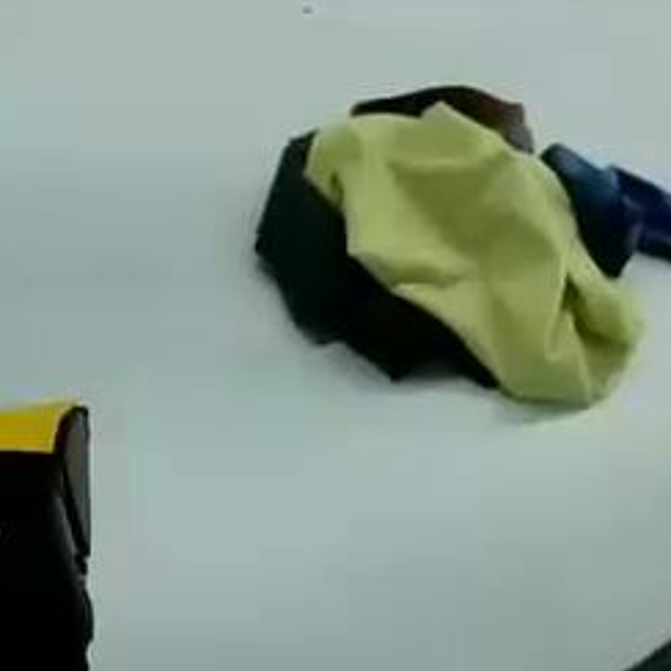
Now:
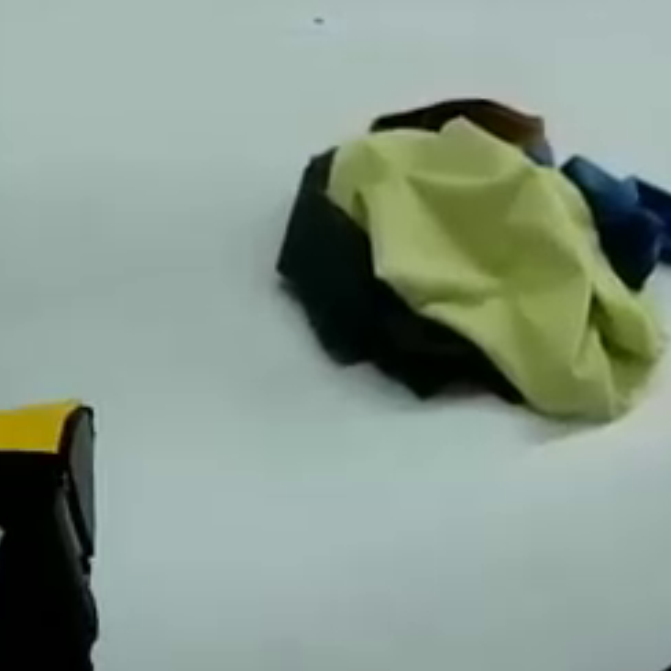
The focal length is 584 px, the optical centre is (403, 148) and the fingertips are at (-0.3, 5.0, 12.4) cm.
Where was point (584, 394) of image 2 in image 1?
[557, 379]
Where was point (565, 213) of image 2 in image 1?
[541, 196]
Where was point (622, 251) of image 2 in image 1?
[600, 238]
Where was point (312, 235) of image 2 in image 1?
[288, 215]
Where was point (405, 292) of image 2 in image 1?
[378, 272]
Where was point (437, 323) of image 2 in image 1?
[409, 303]
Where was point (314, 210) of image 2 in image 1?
[291, 191]
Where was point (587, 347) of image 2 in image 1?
[560, 332]
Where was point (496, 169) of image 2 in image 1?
[474, 153]
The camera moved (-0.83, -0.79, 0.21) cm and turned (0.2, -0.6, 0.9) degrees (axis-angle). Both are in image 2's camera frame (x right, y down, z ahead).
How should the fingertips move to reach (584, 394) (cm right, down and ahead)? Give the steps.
In image 1: (557, 379)
Lens distortion: too large to triangulate
Depth by eye: about 25.5 cm
Right of the camera: about 8.7 cm
Down from the camera: about 11.9 cm
From the fingertips = (right, down, depth) - fingertips = (8.7, 11.9, 25.5) - (-0.3, 5.0, 12.4) = (9.0, 6.9, 13.1) cm
If I closed now, would that point be between the fingertips? no
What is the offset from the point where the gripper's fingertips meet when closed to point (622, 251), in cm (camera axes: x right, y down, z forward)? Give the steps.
In image 1: (600, 238)
Lens distortion: too large to triangulate
Depth by eye: about 31.4 cm
Right of the camera: about 12.5 cm
Down from the camera: about 5.9 cm
From the fingertips = (right, down, depth) - fingertips = (12.5, 5.9, 31.4) - (-0.3, 5.0, 12.4) = (12.8, 0.9, 19.0) cm
If I closed now, would that point be between the fingertips? no
